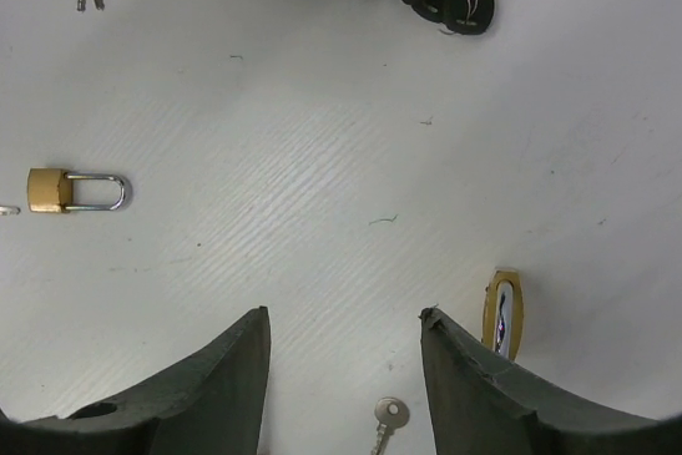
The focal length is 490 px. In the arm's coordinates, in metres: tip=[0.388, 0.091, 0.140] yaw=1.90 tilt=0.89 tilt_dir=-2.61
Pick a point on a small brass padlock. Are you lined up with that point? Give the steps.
Small brass padlock: pixel (50, 186)
Going straight down, the gripper lands at: (403, 286)
Error right in the picture ≈ -0.234 m
Error up in the picture ≈ 0.063 m
Picture right, in the arm's axes = (cos(yaw), sin(yaw)) = (cos(1.90), sin(1.90)) = (-0.323, 0.946)
Picture up, in the arm's axes = (-sin(yaw), cos(yaw)) = (-0.946, -0.323)
Move = error right × picture right + error up × picture up = -0.234 × (-0.323, 0.946) + 0.063 × (-0.946, -0.323) = (0.016, -0.242) m
Target = tip + move = (0.388, 0.091) + (0.016, -0.242) = (0.404, -0.151) m
Length of the move = √(0.016² + (-0.242)²) = 0.243 m
Lined up (within 0.02 m)? 0.243 ≥ 0.02, so no
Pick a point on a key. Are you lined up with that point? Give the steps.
Key: pixel (392, 413)
Going straight down, the gripper lands at: (403, 286)
Error right in the picture ≈ -0.007 m
Error up in the picture ≈ -0.074 m
Picture right, in the arm's axes = (cos(yaw), sin(yaw)) = (cos(1.90), sin(1.90)) = (-0.323, 0.946)
Picture up, in the arm's axes = (-sin(yaw), cos(yaw)) = (-0.946, -0.323)
Move = error right × picture right + error up × picture up = -0.007 × (-0.323, 0.946) + (-0.074) × (-0.946, -0.323) = (0.072, 0.017) m
Target = tip + move = (0.388, 0.091) + (0.072, 0.017) = (0.460, 0.108) m
Length of the move = √(0.072² + 0.017²) = 0.074 m
Lined up (within 0.02 m)? 0.074 ≥ 0.02, so no
